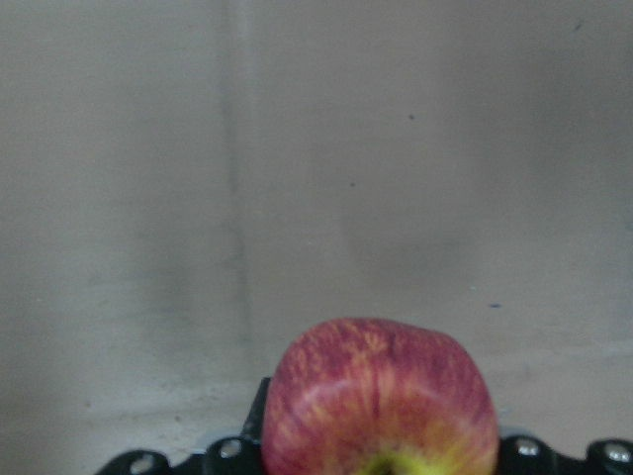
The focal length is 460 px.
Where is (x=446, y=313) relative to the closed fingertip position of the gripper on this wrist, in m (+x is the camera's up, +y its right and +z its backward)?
(0.018, 0.057, -0.086)

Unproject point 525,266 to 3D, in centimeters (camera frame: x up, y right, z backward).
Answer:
(-1.5, 11.2, -24.8)

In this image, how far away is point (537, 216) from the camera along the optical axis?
0.814ft

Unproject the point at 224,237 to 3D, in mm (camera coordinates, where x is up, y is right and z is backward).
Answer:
(1, -49, -240)

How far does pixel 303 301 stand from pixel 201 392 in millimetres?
71

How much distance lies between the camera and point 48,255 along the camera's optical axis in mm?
235

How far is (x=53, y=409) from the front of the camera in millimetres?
236

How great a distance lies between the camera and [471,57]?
0.24m

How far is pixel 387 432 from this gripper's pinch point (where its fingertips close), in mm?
62

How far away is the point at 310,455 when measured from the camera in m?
0.10

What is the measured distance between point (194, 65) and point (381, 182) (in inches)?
4.51

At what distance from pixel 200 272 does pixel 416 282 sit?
0.375 ft

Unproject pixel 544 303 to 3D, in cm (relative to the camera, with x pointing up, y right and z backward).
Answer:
(-3.5, 12.3, -24.9)

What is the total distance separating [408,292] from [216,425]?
0.12 metres

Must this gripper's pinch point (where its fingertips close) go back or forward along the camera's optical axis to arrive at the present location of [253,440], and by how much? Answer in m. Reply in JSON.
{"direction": "back", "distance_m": 0.039}

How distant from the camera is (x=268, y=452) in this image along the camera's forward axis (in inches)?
4.25

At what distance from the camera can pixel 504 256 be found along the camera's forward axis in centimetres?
24.8

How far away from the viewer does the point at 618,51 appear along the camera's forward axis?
0.818 ft

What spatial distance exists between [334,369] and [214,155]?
16.1 centimetres

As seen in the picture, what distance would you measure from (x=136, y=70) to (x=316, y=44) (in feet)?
0.31

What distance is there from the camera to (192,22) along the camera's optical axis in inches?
9.33

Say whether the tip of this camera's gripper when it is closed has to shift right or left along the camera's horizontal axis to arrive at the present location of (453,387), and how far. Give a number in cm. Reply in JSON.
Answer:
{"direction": "right", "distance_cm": 2.0}
